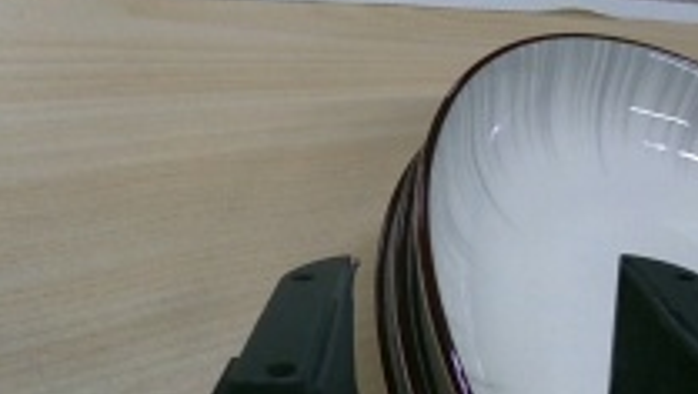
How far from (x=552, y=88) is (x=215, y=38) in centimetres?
9.3

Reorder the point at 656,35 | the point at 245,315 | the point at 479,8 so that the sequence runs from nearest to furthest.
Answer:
the point at 245,315 < the point at 479,8 < the point at 656,35

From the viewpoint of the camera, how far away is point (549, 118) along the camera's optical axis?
0.18 meters

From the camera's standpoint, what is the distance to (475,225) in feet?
0.54

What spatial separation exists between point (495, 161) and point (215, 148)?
69 mm

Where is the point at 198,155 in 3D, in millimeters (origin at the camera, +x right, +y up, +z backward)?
(-35, 10, -181)

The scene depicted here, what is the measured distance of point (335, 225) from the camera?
0.599 ft

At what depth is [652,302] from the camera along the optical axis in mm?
77

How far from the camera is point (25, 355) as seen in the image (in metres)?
0.14

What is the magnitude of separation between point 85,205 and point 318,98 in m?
0.07

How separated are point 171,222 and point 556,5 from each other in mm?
201

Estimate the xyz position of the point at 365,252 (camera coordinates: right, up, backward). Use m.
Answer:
(0.004, -0.014, -0.180)

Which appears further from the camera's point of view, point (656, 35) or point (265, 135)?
point (656, 35)

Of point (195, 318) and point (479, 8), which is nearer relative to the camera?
point (195, 318)

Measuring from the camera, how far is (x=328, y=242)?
0.586ft

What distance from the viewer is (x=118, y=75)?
189 millimetres

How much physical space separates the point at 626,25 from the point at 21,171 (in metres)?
0.25

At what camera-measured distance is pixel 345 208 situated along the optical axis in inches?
7.37

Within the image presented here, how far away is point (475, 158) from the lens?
167 mm

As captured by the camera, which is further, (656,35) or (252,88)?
(656,35)

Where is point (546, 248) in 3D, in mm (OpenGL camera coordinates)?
(49, -13, -175)

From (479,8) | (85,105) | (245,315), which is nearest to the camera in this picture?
(245,315)

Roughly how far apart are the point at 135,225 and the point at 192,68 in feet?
0.18
